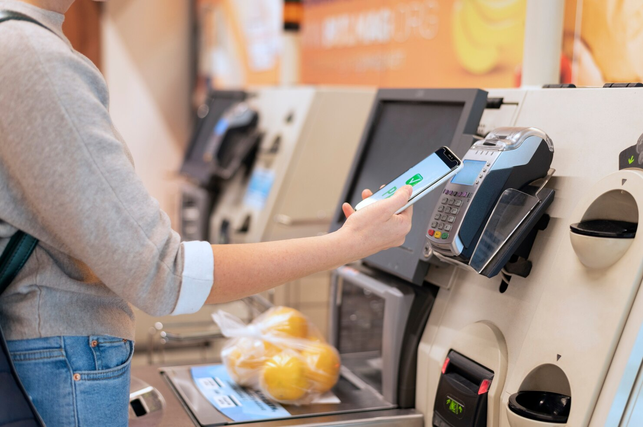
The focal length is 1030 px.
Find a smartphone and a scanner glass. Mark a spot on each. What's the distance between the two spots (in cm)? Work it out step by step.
Smartphone: pixel (420, 178), depth ≈ 129.9 cm
Scanner glass: pixel (362, 334), depth ≈ 182.9 cm
Difference in the image plane ≈ 26.5 cm
Depth difference = 182.9 − 129.9 = 53.0 cm
Straight-line distance = √(difference in the image plane² + depth difference²) = √(26.5² + 53.0²) = 59.3 cm
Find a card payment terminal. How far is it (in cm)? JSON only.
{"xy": [485, 186], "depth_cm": 131.7}
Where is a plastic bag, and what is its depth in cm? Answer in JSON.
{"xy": [279, 355], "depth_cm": 152.9}
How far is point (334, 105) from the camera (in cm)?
239.0
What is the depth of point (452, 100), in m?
1.513
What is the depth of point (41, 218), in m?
1.130
